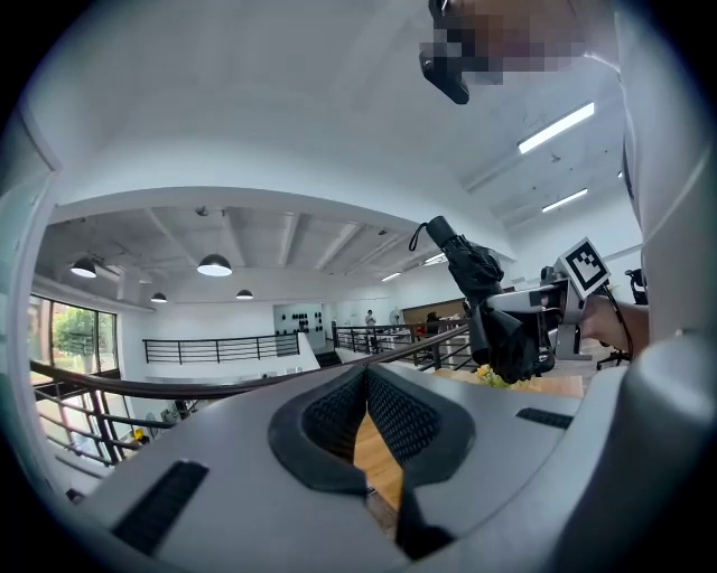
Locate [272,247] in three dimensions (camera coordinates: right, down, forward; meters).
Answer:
(-2.717, -1.100, 4.834)

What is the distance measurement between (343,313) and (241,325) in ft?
13.513

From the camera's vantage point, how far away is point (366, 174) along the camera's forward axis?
1503 millimetres

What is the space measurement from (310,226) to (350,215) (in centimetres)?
316.5

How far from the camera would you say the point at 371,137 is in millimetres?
1782

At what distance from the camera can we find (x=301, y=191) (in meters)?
1.089

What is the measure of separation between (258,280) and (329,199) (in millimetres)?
5994

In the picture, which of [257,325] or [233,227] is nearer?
[233,227]

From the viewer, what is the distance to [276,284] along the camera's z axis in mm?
6233

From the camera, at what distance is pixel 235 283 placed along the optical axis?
5.413 m

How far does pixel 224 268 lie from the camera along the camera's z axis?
79.41 inches

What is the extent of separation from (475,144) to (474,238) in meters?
1.687

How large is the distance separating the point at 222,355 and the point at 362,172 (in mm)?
6868

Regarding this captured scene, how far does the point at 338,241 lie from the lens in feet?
16.626

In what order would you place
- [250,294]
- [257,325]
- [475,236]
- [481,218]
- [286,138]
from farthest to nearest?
[257,325] > [250,294] > [481,218] > [475,236] > [286,138]

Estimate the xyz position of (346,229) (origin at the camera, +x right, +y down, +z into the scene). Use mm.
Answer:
(-383, -1488, 4564)

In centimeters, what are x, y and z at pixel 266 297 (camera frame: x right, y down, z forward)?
(-358.8, 53.0, 592.0)

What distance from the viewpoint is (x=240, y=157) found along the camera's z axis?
0.916 m

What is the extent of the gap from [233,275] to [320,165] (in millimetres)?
6078

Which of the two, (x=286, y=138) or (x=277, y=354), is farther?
(x=277, y=354)

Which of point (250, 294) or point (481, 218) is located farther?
point (250, 294)

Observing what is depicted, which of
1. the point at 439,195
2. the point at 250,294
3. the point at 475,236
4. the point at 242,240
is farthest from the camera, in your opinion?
the point at 250,294

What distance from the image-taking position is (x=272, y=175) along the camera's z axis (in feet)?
3.318
